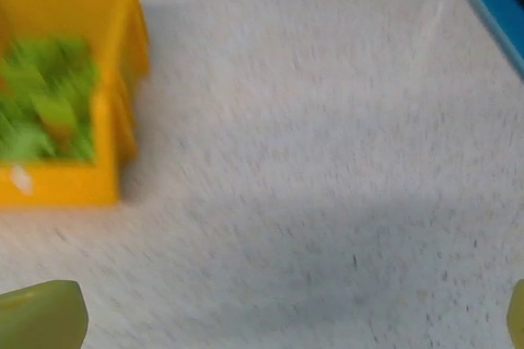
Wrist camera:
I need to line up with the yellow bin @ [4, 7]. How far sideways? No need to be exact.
left by 22cm
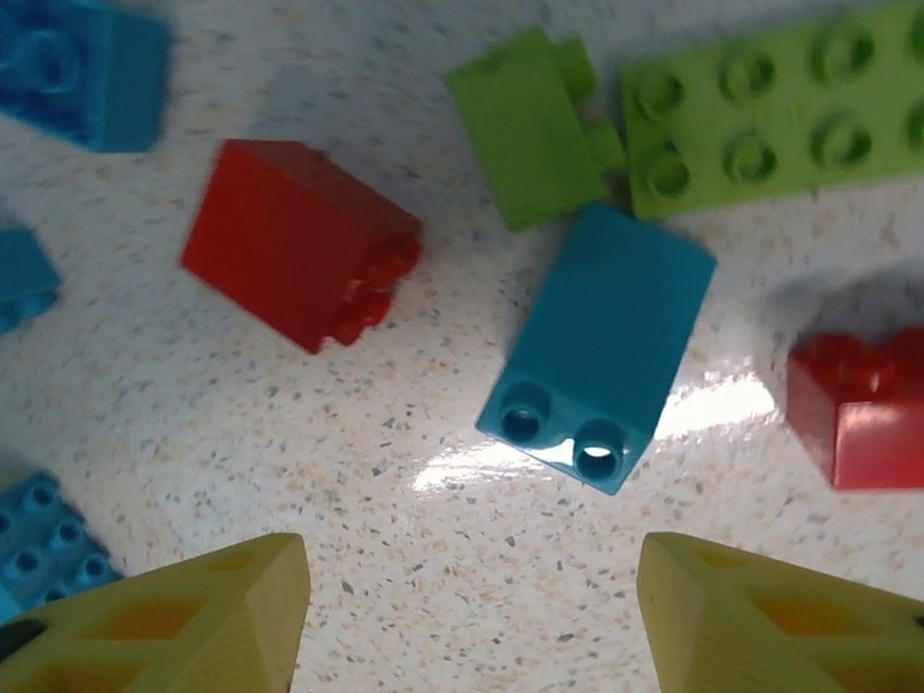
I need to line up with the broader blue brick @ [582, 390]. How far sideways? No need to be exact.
right by 2cm
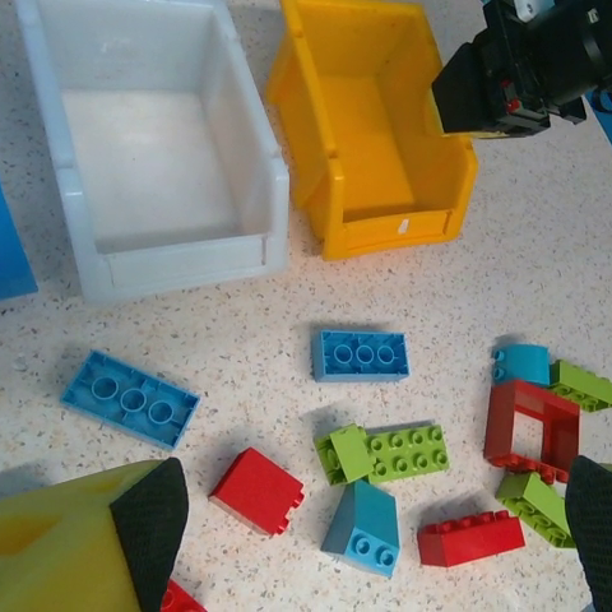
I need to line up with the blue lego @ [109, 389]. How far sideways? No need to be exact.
left by 15cm
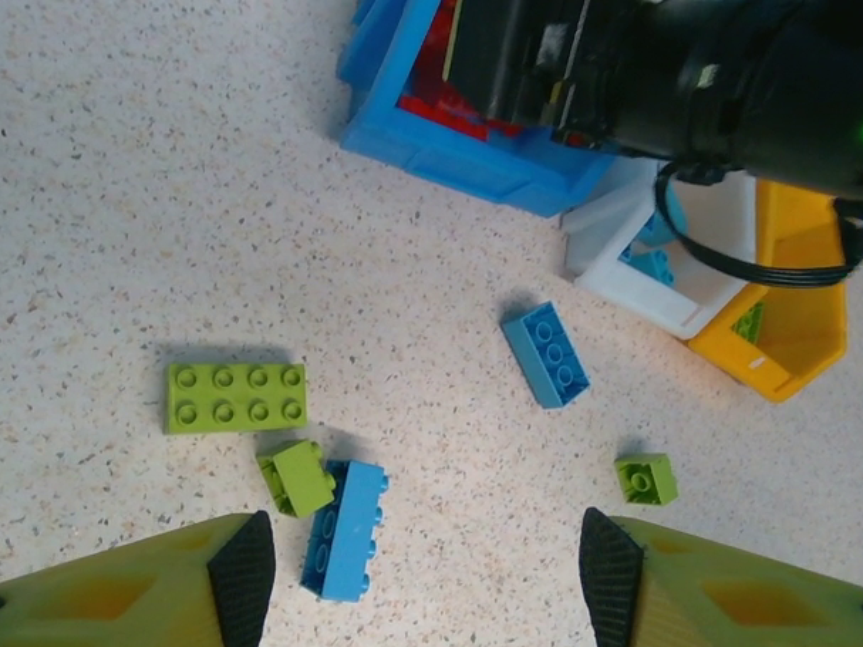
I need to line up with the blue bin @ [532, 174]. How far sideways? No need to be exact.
right by 6cm
